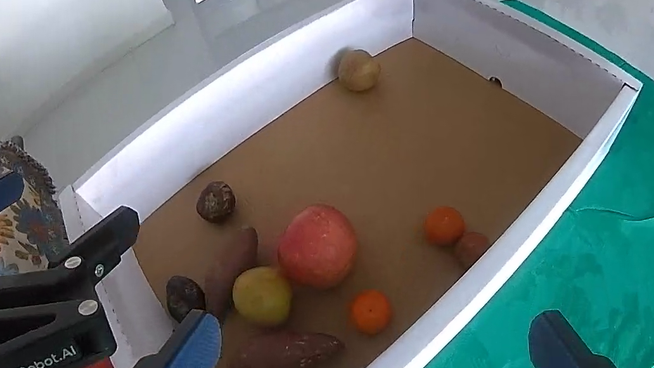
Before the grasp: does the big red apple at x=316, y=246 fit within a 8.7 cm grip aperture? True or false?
true
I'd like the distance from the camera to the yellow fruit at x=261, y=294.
That's 27.0 cm.
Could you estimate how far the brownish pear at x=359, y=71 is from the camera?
40.5 cm.
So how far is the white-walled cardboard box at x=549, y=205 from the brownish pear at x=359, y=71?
Roughly 26.2 cm.
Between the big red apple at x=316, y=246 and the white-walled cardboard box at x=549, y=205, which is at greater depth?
I think the big red apple.
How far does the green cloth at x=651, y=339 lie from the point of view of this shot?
25.4 cm from the camera.
